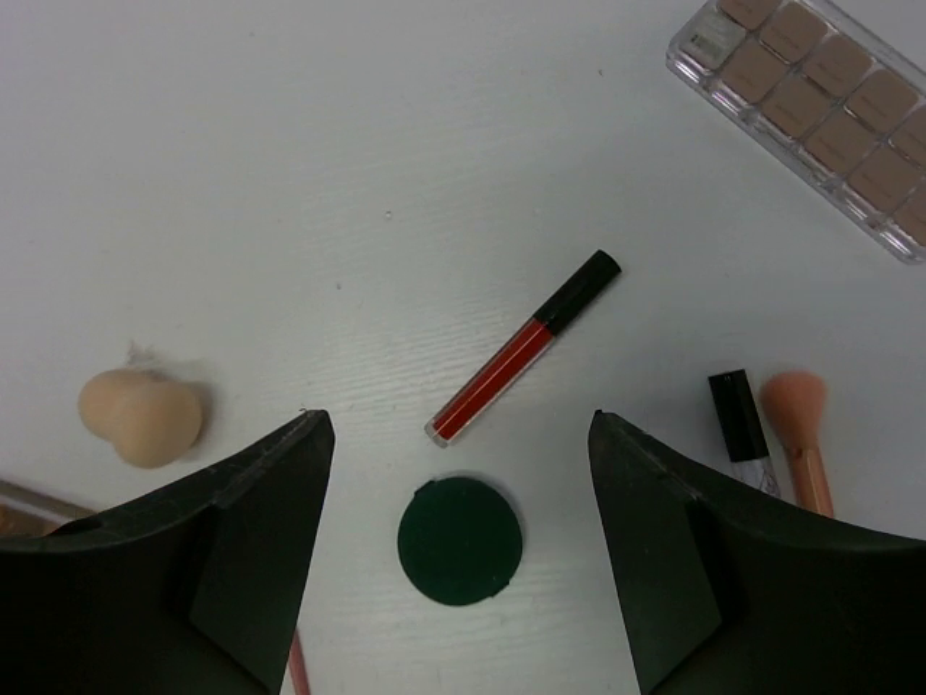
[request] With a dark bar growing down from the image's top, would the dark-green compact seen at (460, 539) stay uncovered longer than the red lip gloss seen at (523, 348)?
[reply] yes
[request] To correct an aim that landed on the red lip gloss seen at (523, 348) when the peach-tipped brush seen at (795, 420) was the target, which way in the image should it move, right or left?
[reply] right
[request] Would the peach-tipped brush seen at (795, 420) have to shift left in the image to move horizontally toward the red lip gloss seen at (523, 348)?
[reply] yes
